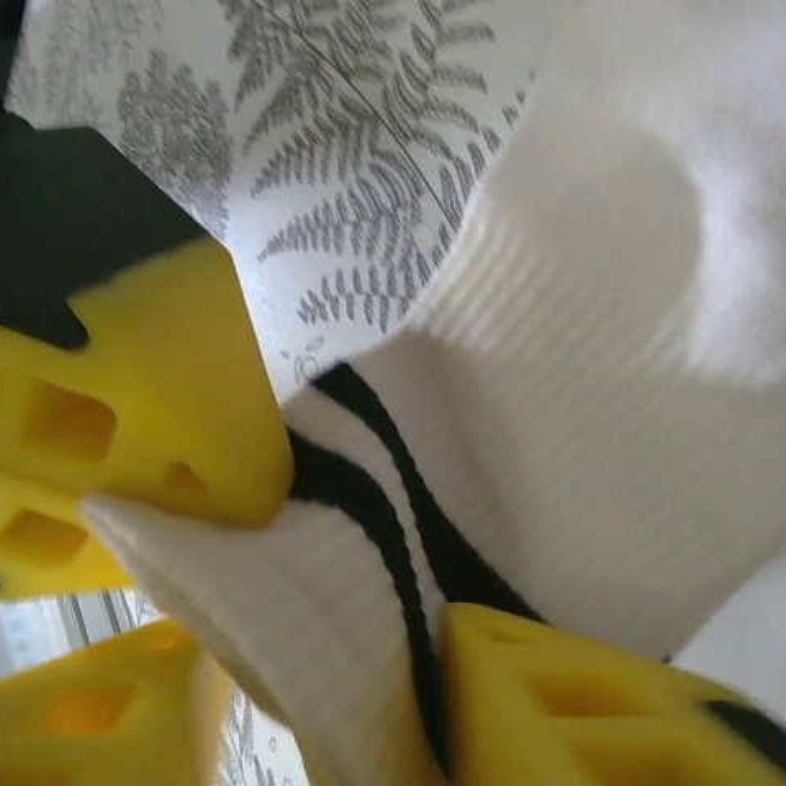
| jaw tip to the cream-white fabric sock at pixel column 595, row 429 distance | 2 inches |
